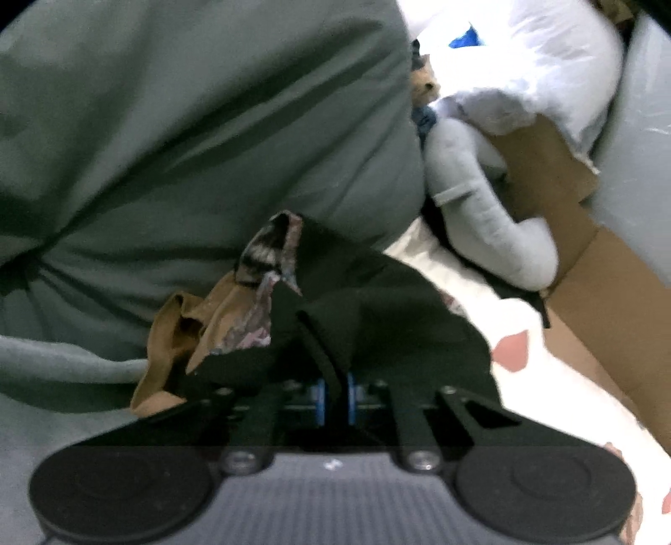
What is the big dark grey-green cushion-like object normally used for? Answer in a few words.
Resting your head or leaning on
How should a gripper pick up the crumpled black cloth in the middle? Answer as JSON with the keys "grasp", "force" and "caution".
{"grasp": "pinch a raised fold of the cloth between the fingers", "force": "gentle but firm enough that it doesn't slip", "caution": "lift slowly so it doesn't snag or drag the fabric beneath it"}
Is the point at x=93, y=261 in excess of 300mm from the lens? (yes/no)
No
What's the depth of the grey-green pillow @ x=189, y=147 in this frame? Use a full sentence.
Seen from the camera, the grey-green pillow @ x=189, y=147 lies at a depth of 201mm.
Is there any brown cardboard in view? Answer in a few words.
Yes, on the right side.
Estimate the distance between the camera and the point at x=117, y=349. Use a full sentence.
Seen from the camera, the point at x=117, y=349 lies at a depth of 182mm.
